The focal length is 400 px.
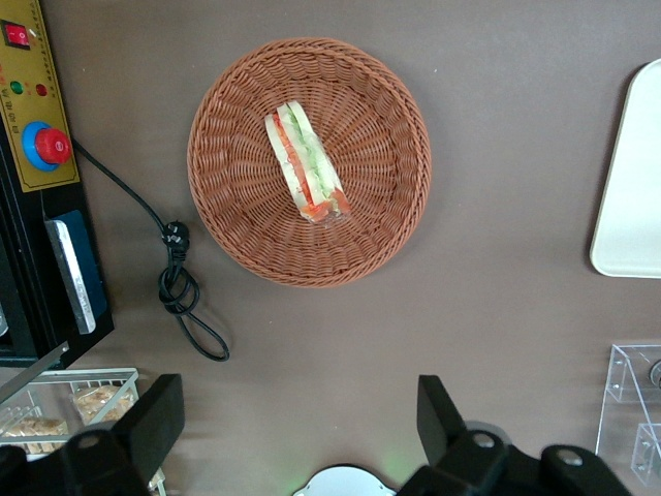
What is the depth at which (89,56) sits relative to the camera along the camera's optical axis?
0.507 metres

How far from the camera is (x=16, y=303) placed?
47.2 centimetres

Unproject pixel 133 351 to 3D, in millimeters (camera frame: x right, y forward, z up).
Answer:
(-321, 641, -158)

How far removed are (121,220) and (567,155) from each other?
23.90 inches

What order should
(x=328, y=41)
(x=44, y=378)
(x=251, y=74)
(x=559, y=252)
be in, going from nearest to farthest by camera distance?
(x=328, y=41), (x=251, y=74), (x=559, y=252), (x=44, y=378)

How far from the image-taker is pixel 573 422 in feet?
2.023

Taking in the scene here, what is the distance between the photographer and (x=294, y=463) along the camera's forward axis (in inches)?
27.00

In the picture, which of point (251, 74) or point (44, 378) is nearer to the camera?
point (251, 74)

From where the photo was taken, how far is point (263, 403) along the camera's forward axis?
652 mm

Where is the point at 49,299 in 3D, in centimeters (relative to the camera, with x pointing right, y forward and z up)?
(-34.8, 48.7, -5.6)

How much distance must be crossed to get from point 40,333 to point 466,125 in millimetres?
586

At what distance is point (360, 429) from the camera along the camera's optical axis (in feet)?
2.141

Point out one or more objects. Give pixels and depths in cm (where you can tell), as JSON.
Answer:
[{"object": "basket", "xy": [232, 222], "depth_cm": 52.7}, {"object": "cable", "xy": [177, 279]}, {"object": "sandwich", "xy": [306, 163], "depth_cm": 43.7}]

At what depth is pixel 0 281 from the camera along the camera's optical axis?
0.465 m

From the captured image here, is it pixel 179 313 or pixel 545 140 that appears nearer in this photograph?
pixel 545 140

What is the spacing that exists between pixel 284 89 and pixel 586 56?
0.357 metres

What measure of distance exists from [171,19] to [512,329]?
61.2cm

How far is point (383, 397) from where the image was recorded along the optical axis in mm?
630
